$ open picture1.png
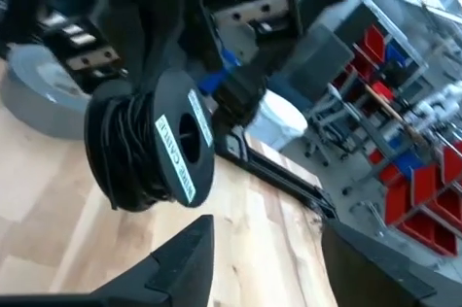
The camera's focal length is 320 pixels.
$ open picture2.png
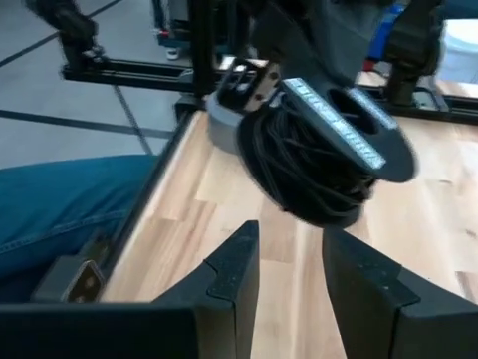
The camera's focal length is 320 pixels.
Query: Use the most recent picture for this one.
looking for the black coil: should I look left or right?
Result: right
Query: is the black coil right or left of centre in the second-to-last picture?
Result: left
